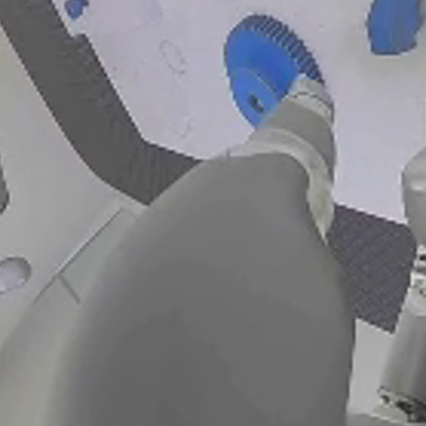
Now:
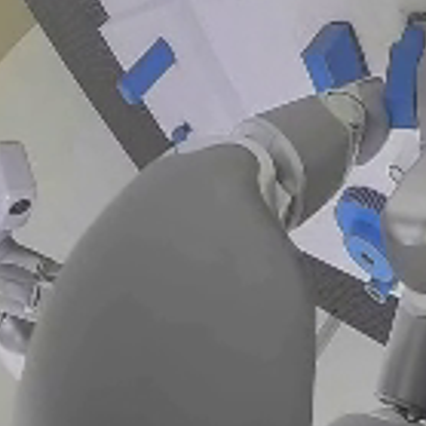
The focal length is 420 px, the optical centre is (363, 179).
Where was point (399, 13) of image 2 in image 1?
out of view
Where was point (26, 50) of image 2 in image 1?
out of view
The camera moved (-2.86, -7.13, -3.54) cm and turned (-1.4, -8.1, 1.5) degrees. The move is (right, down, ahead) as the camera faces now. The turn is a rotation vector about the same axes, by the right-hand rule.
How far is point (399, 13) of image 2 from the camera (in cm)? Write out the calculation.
Same point in image 1: out of view, so can't triangulate
Estimated depth ≈ 13.1 cm
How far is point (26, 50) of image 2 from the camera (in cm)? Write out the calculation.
Same point in image 1: out of view, so can't triangulate
Estimated depth ≈ 114.3 cm
